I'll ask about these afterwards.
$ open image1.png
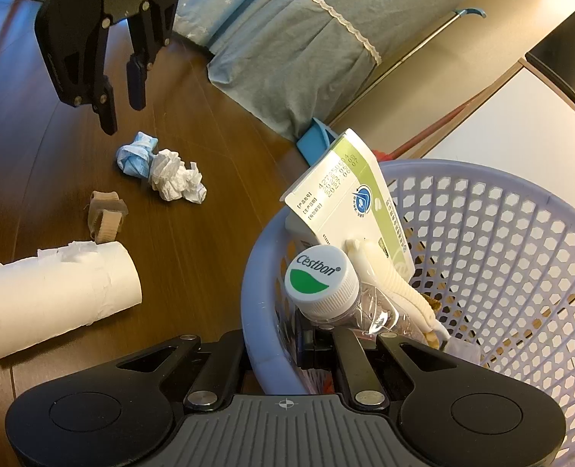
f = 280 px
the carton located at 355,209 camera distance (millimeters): 172
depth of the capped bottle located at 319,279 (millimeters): 121
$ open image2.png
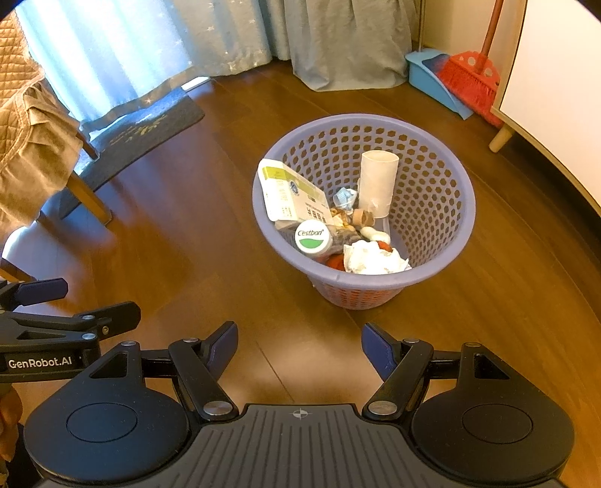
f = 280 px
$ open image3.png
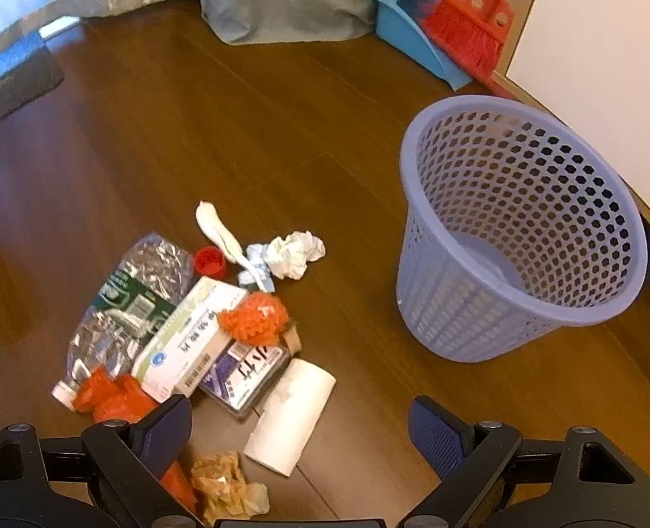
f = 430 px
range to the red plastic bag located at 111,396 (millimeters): 361
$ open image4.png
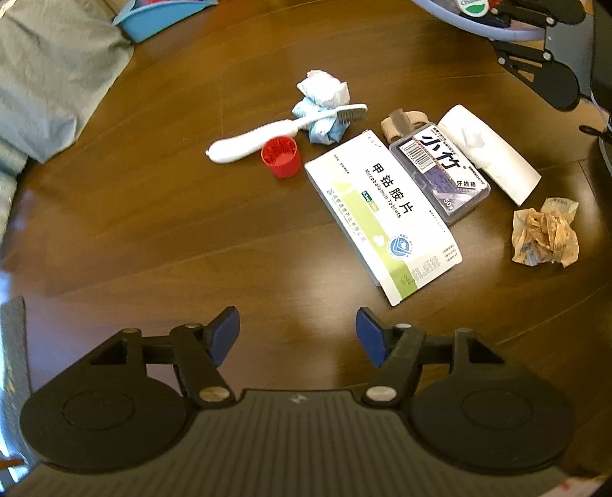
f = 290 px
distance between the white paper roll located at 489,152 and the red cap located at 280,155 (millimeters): 199
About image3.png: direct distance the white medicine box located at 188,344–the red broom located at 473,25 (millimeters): 735
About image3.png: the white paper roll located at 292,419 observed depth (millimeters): 369
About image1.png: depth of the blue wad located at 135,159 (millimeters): 246
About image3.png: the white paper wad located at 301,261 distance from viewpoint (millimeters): 461
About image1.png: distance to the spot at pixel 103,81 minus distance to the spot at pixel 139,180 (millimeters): -110
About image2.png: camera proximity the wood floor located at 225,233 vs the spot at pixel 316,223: spot at pixel 316,223
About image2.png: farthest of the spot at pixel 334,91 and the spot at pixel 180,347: spot at pixel 334,91
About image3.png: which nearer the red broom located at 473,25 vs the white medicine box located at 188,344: white medicine box
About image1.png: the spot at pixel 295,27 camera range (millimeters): 619
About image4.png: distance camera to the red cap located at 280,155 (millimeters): 268
